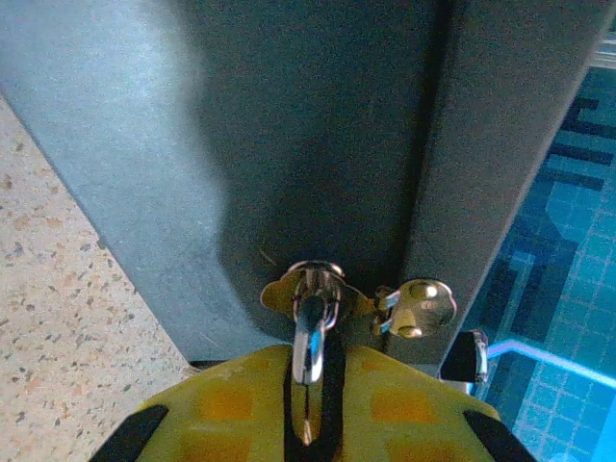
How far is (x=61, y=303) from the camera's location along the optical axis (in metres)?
0.121

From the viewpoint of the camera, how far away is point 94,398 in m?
0.148

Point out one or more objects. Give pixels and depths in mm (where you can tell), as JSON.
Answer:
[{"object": "round brass latch knob", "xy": [421, 306]}, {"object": "thin key", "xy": [307, 411], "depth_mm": 59}, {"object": "door handle", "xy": [311, 308], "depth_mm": 64}, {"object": "brass hasp", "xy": [279, 292], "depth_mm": 76}]

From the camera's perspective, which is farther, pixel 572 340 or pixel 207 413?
pixel 572 340

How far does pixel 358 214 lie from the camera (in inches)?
2.49

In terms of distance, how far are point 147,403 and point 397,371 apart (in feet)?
0.157

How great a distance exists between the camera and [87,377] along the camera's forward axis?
14.1 cm

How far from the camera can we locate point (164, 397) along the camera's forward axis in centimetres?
6.6

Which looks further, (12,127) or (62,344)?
(62,344)

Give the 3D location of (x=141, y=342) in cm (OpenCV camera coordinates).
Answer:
(-7.3, 4.9, 16.3)

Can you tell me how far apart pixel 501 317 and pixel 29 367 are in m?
0.677

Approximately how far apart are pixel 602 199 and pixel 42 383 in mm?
754

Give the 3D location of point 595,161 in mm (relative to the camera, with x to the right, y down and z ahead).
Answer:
(478, -115, 616)

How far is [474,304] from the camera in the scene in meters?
0.655

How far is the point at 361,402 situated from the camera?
0.211ft

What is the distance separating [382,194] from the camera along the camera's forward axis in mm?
60

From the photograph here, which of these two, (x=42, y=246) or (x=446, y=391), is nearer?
(x=446, y=391)

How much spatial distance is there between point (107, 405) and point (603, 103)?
79.7 centimetres
